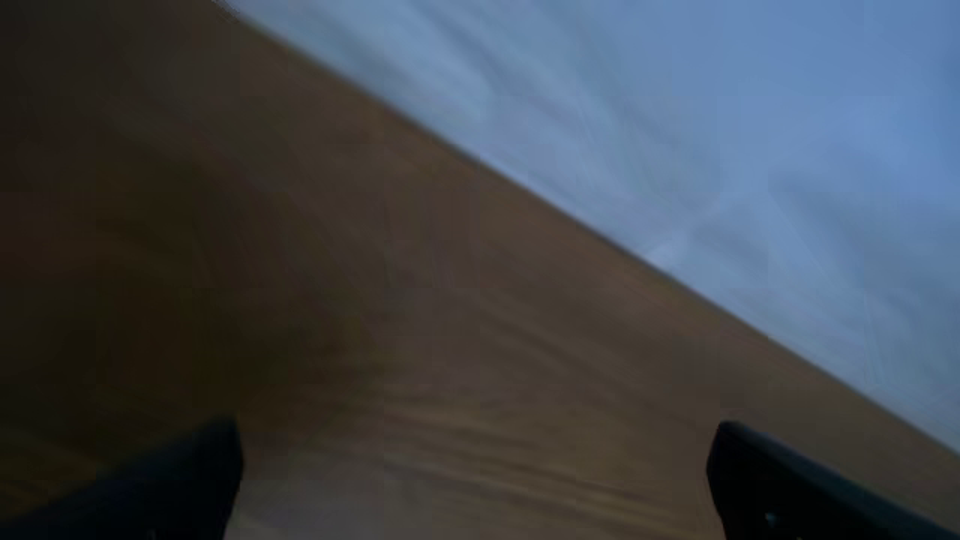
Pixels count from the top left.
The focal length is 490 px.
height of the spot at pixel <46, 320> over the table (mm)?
0 mm
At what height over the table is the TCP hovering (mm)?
256 mm
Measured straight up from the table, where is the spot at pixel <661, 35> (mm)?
202 mm
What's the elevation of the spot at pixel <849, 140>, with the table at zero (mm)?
219 mm
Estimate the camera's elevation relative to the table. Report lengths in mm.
348 mm
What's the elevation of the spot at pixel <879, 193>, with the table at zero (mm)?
200 mm
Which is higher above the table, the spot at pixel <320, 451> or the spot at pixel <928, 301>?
the spot at pixel <928, 301>
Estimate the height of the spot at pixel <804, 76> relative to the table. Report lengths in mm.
236 mm
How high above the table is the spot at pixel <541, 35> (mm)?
148 mm
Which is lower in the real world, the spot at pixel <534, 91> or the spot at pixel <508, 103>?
the spot at pixel <508, 103>
